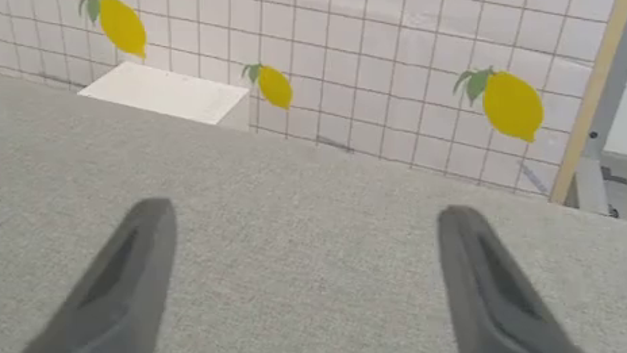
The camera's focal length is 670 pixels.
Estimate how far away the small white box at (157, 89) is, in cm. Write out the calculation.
Physical size ~ 23.7 cm
Edge pixels: (98, 77), (248, 109)
Size in the image = sqrt((248 - 98)**2 + (109 - 77)**2) = 153 px
Distance = focal length * physical size / size in the image = 670 * 23.7 / 153 = 103.8 cm
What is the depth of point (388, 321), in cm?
30.4
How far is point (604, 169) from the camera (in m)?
1.060
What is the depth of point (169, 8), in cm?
99.3
